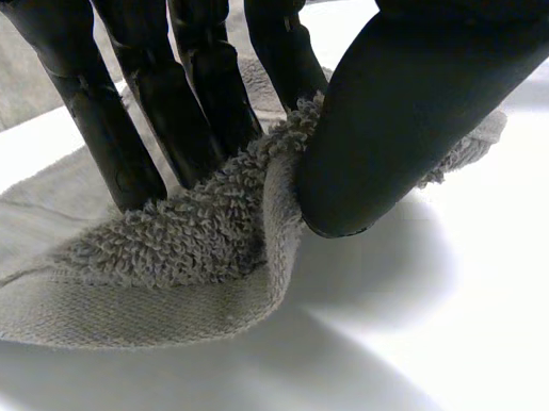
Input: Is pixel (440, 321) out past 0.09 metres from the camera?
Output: yep
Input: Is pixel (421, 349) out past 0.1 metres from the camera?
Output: yep
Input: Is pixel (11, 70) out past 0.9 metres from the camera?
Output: nope
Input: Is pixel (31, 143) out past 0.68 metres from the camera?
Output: nope
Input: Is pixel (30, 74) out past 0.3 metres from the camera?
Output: yep
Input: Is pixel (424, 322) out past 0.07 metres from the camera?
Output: yep
